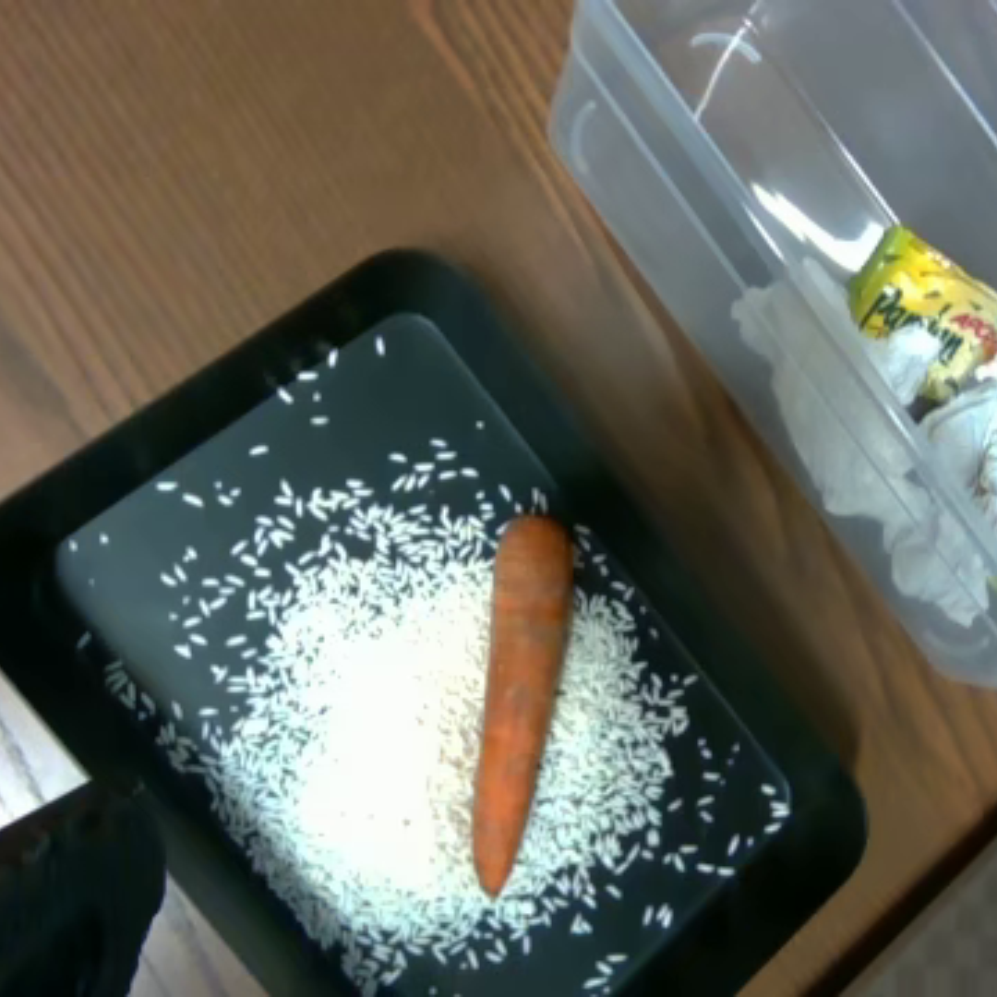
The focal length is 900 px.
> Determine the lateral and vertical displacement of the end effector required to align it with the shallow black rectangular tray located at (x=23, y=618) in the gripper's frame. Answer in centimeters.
Move the gripper 17.9 cm left and 8.9 cm down.
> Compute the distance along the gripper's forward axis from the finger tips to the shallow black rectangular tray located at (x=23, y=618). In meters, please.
It's 0.171 m.
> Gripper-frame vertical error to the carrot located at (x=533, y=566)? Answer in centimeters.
For the arm to point straight at the carrot located at (x=533, y=566), its up/down shift in the end effector's frame is 8.5 cm down.
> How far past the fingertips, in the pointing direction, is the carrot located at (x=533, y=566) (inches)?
It's 7.8 in.
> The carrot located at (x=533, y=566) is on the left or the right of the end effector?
Pretty sure it's left.
